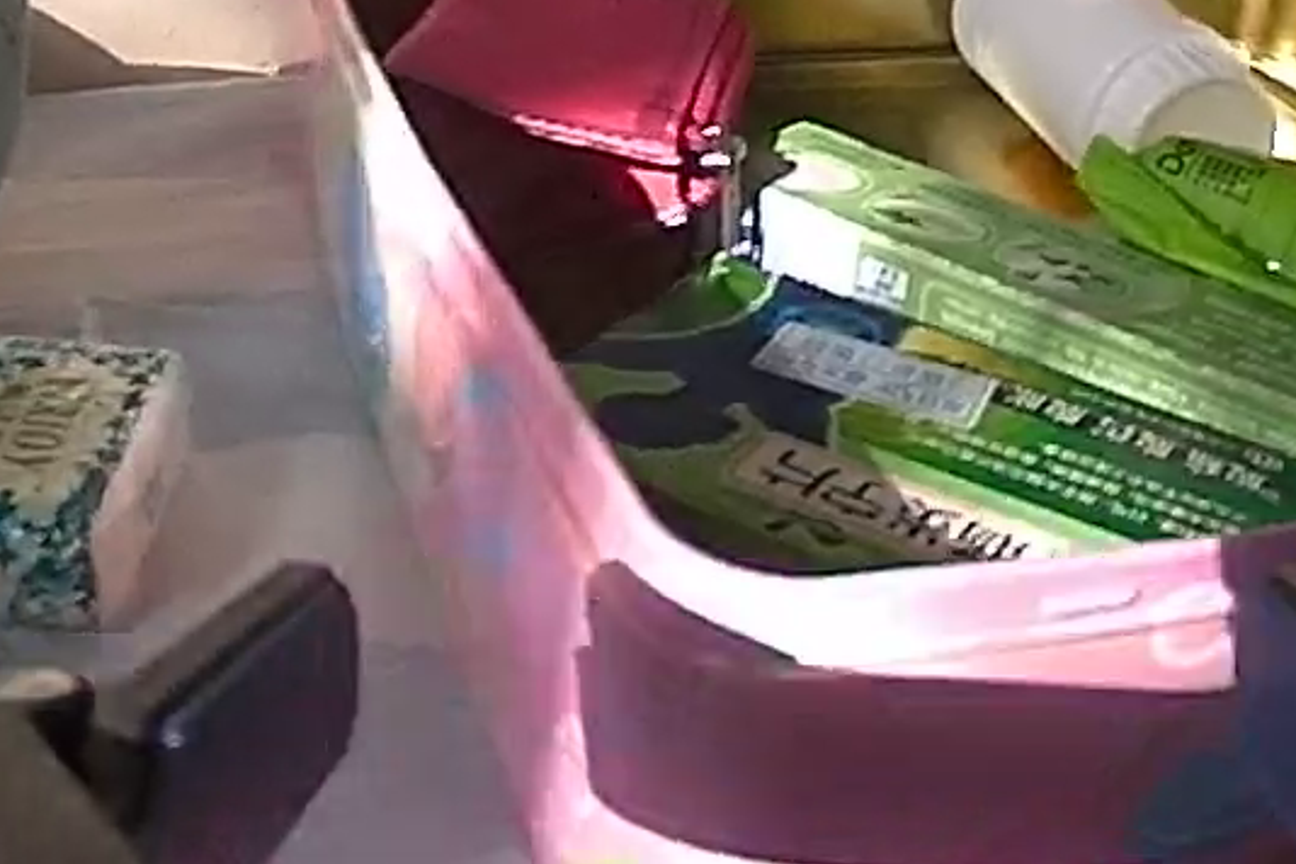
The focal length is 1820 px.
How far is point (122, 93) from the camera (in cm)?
46.6
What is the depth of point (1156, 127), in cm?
43.0
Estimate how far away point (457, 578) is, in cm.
26.6
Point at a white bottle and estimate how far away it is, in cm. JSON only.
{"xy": [1069, 35], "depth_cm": 46.4}
